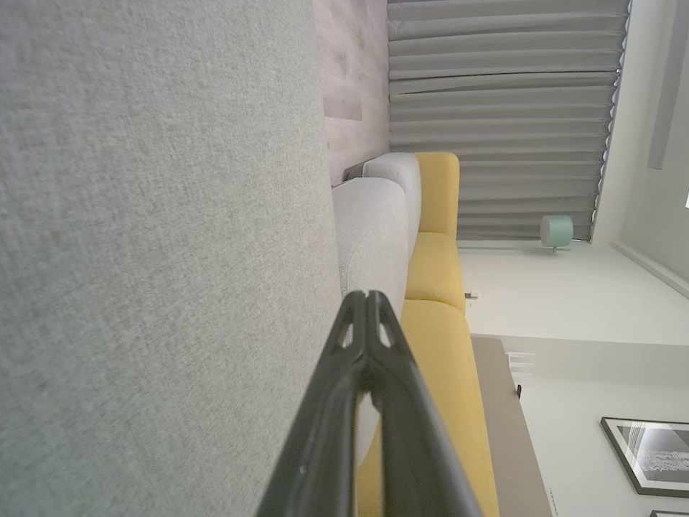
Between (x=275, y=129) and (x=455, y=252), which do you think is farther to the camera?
(x=455, y=252)

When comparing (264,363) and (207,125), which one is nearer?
(207,125)

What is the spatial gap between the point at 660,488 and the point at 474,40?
3375mm

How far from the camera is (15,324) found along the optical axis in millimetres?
99

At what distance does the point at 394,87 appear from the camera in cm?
332.8

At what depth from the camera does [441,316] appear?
5.203 ft

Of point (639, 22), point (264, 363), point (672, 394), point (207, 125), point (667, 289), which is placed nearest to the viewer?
point (207, 125)

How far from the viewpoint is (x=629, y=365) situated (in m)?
1.789

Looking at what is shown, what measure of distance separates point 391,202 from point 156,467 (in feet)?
3.669

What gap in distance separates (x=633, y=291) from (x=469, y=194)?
5.446 feet

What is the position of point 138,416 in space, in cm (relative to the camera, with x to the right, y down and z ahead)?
(-8.1, 6.2, 13.7)

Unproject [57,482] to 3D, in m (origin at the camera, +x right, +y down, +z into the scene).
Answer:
(-0.091, 0.071, 0.108)

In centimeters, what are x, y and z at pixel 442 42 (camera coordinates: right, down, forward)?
(87.2, -193.0, 311.4)

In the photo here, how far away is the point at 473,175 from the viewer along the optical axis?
134.85 inches

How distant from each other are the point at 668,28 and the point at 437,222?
2.479 m

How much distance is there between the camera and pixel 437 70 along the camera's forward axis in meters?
3.199

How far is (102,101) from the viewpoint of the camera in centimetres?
12.4

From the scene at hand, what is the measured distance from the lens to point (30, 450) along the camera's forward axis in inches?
3.99

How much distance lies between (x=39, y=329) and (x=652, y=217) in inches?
150.05

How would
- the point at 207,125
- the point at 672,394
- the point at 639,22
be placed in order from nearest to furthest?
the point at 207,125 → the point at 672,394 → the point at 639,22

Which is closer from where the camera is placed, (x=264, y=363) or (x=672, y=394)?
(x=264, y=363)

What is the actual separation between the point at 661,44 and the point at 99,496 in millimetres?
4162

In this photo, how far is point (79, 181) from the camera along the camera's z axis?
0.380 feet
